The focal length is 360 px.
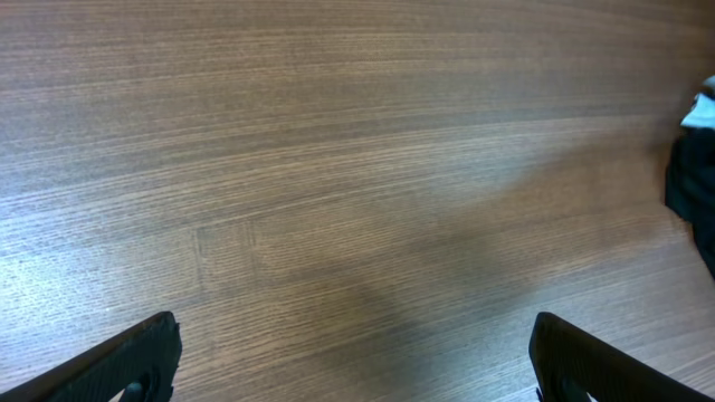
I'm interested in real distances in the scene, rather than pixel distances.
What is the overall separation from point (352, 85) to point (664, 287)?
0.38 m

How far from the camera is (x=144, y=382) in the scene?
8.2 cm

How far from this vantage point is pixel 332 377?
25.9 centimetres

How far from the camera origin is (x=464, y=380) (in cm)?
28.9

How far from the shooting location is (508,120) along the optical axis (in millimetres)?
344

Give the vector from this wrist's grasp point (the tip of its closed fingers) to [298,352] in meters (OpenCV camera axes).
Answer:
(-0.041, 0.072, 0.159)

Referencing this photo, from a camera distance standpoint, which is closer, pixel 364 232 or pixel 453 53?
pixel 364 232

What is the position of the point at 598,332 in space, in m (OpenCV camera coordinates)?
(0.227, 0.123, 0.338)

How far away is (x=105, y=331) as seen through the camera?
222 millimetres

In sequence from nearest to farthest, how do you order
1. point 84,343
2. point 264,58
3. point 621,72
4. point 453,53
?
point 84,343
point 264,58
point 453,53
point 621,72

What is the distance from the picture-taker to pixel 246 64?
0.901 feet

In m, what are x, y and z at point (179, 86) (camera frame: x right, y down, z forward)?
(-0.128, -0.083, 0.257)

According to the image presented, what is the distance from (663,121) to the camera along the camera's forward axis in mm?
414

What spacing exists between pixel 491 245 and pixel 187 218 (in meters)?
0.24

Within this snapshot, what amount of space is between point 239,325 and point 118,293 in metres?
0.08

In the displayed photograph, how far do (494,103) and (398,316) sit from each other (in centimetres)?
21.6

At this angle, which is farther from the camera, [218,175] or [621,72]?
[621,72]

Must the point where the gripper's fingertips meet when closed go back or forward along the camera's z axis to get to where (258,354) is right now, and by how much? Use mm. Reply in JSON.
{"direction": "forward", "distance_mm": 151}

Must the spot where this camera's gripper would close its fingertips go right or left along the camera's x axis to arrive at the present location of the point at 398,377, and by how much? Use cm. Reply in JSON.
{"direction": "right", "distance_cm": 3.1}

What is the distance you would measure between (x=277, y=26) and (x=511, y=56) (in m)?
0.23

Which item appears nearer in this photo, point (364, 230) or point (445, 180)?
point (364, 230)

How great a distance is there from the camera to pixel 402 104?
31.1 cm

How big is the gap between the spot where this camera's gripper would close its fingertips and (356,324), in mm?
184

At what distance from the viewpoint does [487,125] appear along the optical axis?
0.34m

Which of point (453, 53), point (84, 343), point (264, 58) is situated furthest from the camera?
point (453, 53)

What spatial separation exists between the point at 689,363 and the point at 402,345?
324mm

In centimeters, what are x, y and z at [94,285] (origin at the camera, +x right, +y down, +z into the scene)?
(-16.4, 5.2, 22.3)
